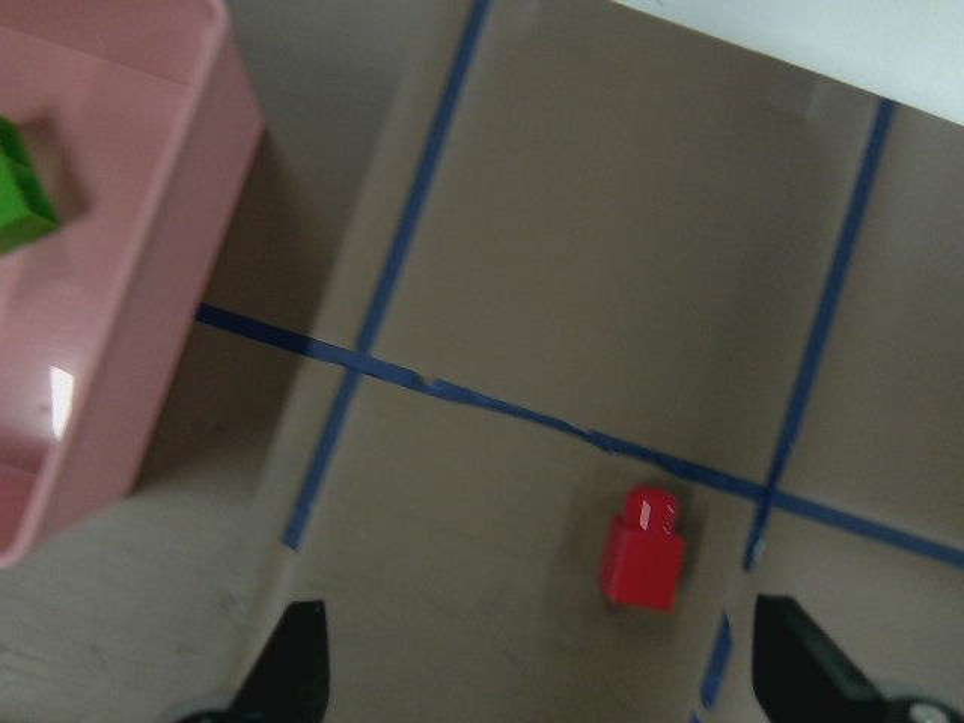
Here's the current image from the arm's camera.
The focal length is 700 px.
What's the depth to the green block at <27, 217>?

34.1 centimetres

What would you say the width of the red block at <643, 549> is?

3.9 centimetres

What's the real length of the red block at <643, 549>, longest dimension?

5.9 centimetres

